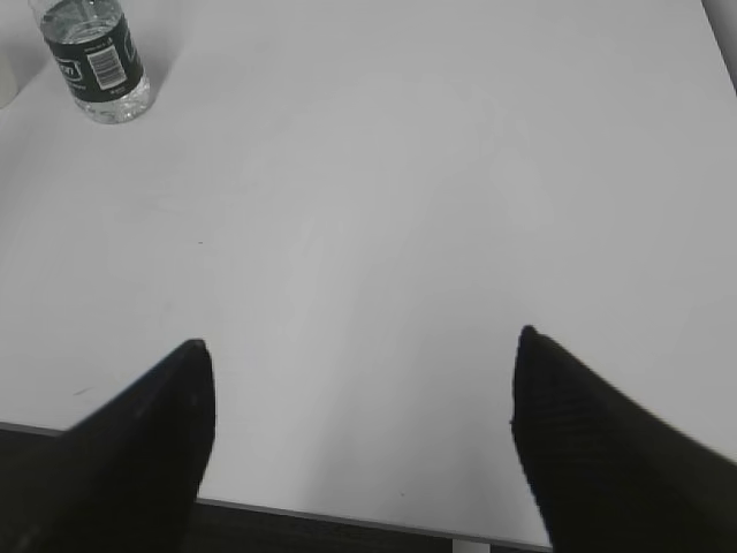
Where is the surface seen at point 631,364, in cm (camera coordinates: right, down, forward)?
(16.3, 6.8, 35.6)

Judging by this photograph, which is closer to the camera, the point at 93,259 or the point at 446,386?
the point at 446,386

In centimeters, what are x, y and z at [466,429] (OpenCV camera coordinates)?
(5.6, 10.1, 33.0)

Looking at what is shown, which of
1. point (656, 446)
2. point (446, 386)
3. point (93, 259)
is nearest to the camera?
point (656, 446)

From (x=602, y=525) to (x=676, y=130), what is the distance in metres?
0.48

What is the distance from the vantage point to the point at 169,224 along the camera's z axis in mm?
409

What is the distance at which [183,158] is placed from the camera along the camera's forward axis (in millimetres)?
447

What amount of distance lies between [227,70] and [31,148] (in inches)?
6.77

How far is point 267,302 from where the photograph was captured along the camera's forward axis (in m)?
0.37

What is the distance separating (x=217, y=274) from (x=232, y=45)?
0.26 meters

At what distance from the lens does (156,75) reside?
1.654 ft

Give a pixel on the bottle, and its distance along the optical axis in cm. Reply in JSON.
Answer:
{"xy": [98, 60], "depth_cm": 41.6}

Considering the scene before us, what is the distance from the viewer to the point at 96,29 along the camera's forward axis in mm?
404

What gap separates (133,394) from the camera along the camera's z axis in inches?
3.67

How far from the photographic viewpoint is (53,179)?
431 mm

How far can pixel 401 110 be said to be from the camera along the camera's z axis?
486 mm

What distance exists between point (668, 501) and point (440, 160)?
0.40m

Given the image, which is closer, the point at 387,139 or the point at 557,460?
the point at 557,460
